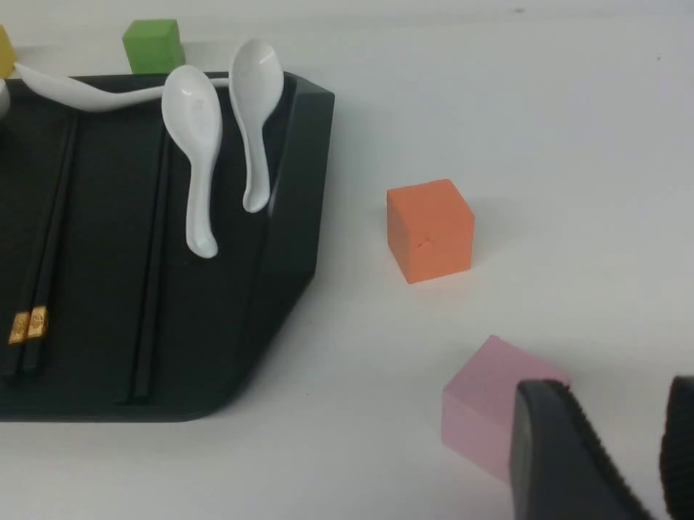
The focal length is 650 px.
Prompt: 20 inches — is the spot at 214,461 closer than that to the camera?
Response: Yes.

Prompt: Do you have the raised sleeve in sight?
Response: No.

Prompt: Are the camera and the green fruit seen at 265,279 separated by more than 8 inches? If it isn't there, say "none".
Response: none

